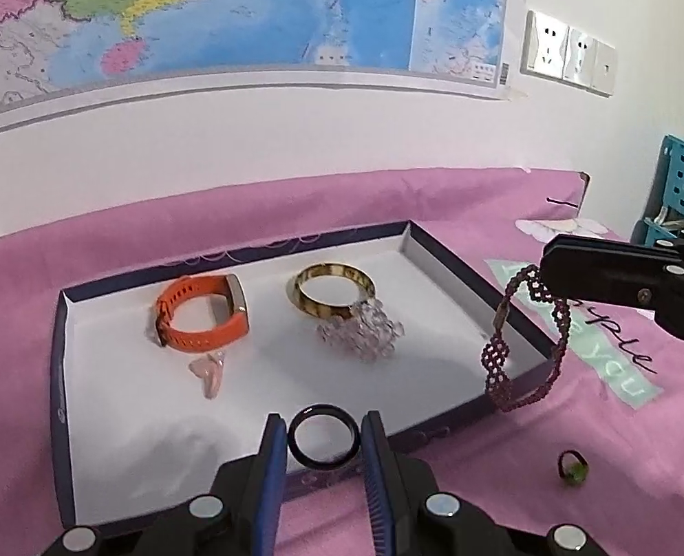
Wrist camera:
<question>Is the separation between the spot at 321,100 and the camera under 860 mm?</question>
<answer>Yes.</answer>
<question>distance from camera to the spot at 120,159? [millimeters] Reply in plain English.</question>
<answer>Relative to the camera, the spot at 120,159 sits at a depth of 322 mm.</answer>
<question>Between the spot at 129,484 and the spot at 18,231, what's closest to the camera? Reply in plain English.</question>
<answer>When the spot at 129,484 and the spot at 18,231 are compared by distance to the camera, the closer is the spot at 129,484.</answer>
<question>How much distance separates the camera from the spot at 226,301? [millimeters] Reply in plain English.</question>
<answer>Along the camera's viewing axis, the spot at 226,301 is 302 mm out.</answer>
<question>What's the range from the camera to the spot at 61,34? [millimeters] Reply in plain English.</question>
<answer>From the look of it, the spot at 61,34 is 239 mm from the camera.</answer>
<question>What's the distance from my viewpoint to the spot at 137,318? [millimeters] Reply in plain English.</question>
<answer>In this image, the depth of the spot at 137,318 is roughly 276 mm.</answer>
